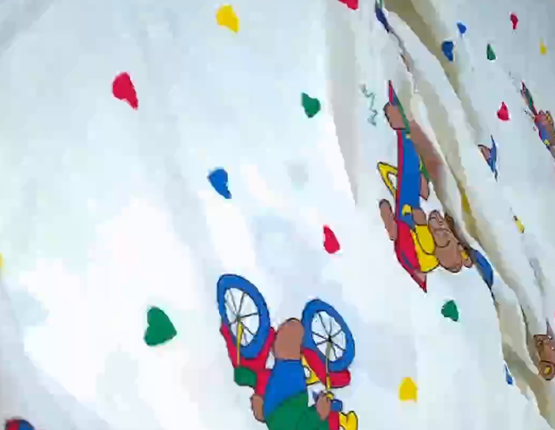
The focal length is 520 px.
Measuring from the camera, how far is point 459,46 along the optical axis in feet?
0.817

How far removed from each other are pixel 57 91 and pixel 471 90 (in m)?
0.199

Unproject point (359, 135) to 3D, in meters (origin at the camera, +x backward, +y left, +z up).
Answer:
(-0.196, -0.030, 0.029)

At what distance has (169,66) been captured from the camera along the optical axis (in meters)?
0.146

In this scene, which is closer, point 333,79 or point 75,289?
point 75,289

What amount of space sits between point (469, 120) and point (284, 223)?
119mm

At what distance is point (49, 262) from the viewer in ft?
0.344

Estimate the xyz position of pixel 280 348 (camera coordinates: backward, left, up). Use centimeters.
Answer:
(-14.8, -0.2, -3.8)

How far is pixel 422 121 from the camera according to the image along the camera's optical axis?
0.222 metres

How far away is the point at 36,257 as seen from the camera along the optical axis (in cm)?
10.2

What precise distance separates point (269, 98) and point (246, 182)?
0.033 meters

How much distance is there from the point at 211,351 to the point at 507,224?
0.516 ft

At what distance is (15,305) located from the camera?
0.318 feet

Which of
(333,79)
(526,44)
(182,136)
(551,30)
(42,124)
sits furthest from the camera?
(551,30)

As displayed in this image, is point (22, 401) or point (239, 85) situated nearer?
point (22, 401)

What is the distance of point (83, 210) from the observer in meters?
0.113

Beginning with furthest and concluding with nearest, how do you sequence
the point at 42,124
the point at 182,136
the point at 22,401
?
1. the point at 182,136
2. the point at 42,124
3. the point at 22,401

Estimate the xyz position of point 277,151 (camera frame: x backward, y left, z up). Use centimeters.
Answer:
(-17.4, 0.0, 2.1)

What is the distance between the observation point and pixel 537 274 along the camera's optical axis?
0.780 feet

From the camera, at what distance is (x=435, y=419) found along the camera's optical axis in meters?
0.179

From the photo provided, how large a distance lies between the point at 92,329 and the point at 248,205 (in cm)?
6.4

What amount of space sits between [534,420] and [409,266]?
0.308ft

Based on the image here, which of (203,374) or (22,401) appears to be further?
(203,374)
